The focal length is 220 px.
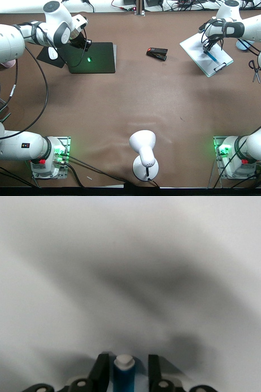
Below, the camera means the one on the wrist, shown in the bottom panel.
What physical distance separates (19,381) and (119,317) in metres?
0.101

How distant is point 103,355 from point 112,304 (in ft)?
0.119

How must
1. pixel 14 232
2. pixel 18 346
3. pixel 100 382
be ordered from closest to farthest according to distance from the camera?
pixel 100 382 < pixel 14 232 < pixel 18 346

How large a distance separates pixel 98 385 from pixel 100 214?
106 millimetres

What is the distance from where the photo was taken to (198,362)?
159 millimetres

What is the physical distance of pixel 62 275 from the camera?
0.513ft

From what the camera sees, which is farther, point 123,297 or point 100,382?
point 123,297

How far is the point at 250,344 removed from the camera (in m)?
0.152

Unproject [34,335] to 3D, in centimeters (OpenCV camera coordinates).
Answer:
(-7.3, 3.1, 17.0)

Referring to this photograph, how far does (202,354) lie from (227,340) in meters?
0.020

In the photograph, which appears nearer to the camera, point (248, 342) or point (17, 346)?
point (248, 342)

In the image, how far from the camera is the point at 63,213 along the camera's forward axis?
0.146m

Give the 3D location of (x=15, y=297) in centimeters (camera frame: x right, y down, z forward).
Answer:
(-8.4, 0.2, 16.5)

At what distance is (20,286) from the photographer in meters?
0.162

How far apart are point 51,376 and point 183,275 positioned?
12.8cm

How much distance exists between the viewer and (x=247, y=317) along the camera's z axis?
14.7cm

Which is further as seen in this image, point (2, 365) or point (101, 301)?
point (2, 365)

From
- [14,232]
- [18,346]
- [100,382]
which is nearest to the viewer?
[100,382]

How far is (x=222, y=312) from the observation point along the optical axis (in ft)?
0.488

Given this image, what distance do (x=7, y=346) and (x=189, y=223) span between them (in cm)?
16.2

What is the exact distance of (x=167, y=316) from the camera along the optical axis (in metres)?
0.154

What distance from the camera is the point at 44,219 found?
5.85 inches

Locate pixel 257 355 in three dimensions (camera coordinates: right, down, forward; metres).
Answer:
(0.092, 0.045, 0.153)
